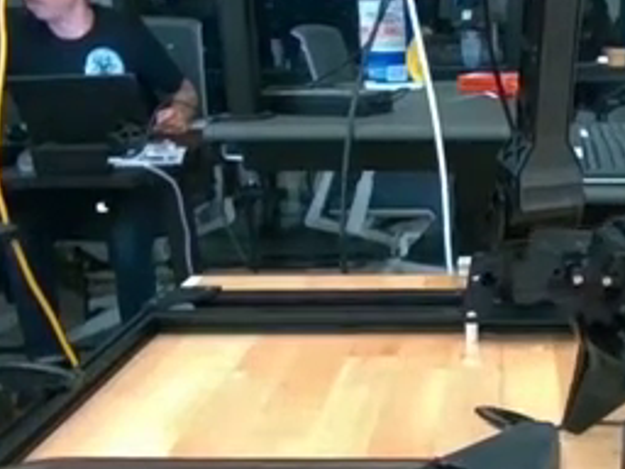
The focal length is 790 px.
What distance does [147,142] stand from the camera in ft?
7.451

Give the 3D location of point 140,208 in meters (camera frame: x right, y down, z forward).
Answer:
(-0.445, -0.061, 2.331)

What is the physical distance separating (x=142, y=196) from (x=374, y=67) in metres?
1.070

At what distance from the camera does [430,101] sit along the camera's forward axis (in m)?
1.115

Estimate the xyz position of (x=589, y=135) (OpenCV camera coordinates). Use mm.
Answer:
(450, -165, 1252)

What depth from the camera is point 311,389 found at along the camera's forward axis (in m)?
0.679

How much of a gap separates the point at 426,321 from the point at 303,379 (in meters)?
0.141

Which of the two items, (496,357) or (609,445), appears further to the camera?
(496,357)

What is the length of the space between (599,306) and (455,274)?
394 mm

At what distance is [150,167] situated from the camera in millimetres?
2090

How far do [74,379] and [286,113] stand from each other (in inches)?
23.73

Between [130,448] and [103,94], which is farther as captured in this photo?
[103,94]

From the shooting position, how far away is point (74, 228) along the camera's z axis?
2419 mm

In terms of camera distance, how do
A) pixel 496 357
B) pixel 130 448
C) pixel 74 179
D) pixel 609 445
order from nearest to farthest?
pixel 609 445, pixel 130 448, pixel 496 357, pixel 74 179

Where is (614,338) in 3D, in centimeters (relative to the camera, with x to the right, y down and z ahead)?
(19.4, 6.6, 48.5)

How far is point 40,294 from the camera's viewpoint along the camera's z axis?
2264 millimetres

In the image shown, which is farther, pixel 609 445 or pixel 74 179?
pixel 74 179

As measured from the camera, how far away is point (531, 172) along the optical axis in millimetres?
671

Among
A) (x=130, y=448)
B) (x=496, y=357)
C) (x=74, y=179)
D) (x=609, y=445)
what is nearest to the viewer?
(x=609, y=445)

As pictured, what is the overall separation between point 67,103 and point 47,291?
22.28 inches

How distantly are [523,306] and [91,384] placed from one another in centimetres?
39.1

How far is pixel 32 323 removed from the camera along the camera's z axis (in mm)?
2553

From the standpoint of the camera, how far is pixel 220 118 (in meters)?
1.222
